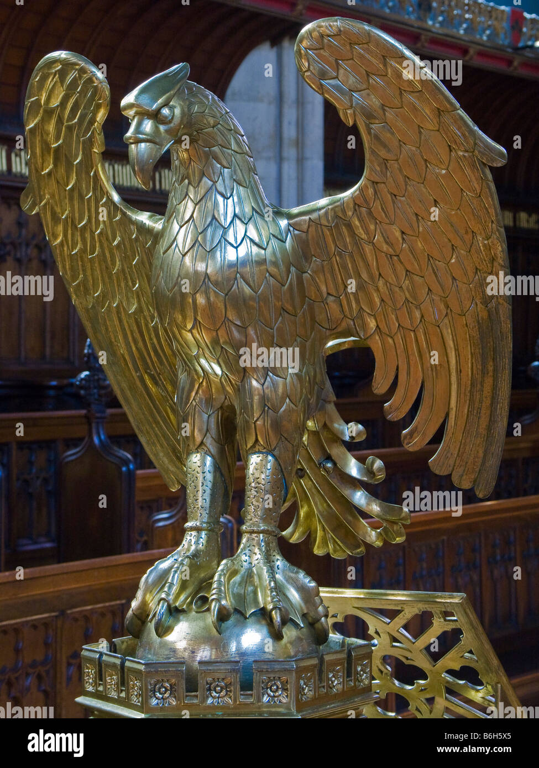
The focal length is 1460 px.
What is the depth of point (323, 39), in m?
1.652
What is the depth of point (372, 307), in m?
1.711
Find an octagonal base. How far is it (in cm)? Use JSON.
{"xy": [227, 683], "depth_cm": 157.2}
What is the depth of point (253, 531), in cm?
169.4
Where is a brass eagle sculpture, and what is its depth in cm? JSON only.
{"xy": [280, 304], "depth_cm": 168.1}
